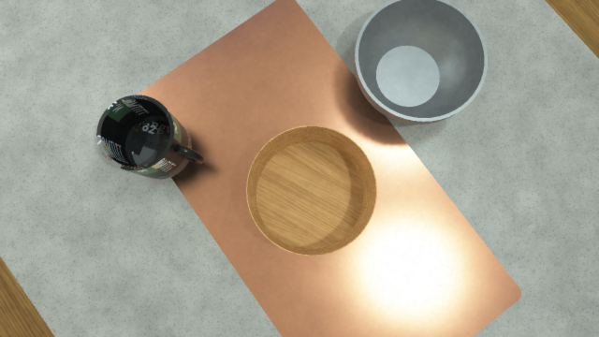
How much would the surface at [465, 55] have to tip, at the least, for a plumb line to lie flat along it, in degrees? 25
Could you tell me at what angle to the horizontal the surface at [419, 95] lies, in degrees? 0
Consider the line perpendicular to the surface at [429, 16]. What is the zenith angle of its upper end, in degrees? 69
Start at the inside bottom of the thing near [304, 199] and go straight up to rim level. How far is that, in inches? 2.9
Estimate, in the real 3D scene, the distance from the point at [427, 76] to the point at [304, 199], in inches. 9.8
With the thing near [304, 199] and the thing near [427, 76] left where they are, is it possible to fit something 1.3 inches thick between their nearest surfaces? Yep.
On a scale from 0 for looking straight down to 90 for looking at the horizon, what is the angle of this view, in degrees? 8
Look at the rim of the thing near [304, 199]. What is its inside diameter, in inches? 6.1
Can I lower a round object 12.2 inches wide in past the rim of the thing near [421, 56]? Nope.
